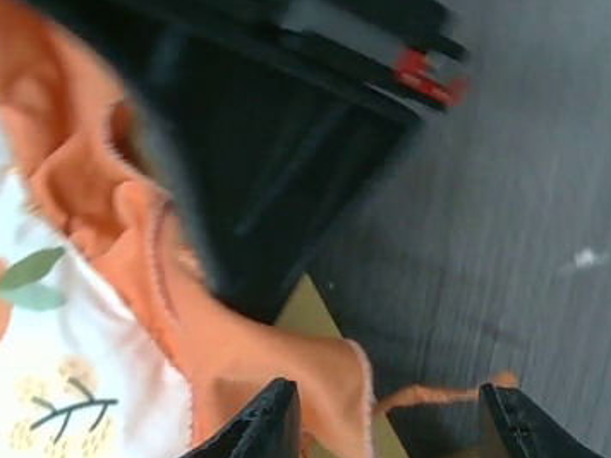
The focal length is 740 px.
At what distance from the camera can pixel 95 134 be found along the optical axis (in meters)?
0.279

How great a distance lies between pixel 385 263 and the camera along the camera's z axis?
1.145ft

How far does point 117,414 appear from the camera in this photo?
261 mm

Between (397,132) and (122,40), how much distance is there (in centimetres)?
7.0

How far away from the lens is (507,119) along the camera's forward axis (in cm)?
30.4

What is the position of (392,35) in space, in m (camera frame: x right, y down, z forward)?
(0.019, -0.042, 0.163)

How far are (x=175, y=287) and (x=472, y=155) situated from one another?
14.9 cm

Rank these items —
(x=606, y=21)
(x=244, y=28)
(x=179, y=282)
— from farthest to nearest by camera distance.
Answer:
1. (x=606, y=21)
2. (x=179, y=282)
3. (x=244, y=28)

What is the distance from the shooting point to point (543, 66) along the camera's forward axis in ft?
0.959

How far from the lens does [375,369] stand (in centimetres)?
36.4

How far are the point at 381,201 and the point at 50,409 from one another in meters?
0.165

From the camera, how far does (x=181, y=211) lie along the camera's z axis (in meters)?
0.191

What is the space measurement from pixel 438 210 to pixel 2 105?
175 millimetres

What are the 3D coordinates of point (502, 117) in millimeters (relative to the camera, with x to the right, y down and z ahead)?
(82, -47, 306)

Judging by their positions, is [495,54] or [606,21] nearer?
[606,21]

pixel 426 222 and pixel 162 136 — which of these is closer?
pixel 162 136

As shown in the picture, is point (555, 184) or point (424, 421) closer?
point (555, 184)

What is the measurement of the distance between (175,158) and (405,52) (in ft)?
0.186

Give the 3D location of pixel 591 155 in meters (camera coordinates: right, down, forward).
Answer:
(0.114, -0.030, 0.288)

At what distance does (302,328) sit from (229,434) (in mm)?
141

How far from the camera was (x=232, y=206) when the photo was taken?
0.627 feet

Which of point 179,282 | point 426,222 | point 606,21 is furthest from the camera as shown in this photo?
point 426,222

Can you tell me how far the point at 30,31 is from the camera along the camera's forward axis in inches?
11.52
